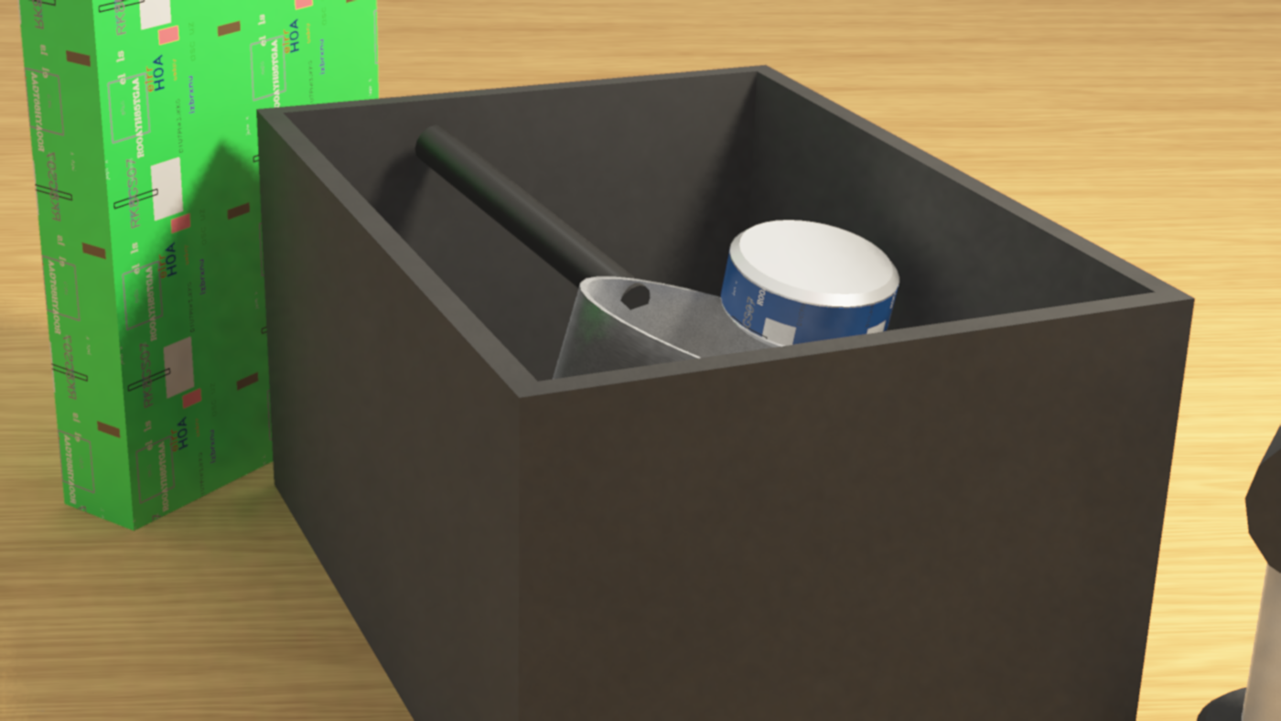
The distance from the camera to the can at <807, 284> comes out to 0.99 m.
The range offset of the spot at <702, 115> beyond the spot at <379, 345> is 0.26 m.
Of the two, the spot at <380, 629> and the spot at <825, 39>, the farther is the spot at <825, 39>.
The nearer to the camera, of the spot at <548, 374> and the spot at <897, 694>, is the spot at <897, 694>.
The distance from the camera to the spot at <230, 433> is 1.16 m.
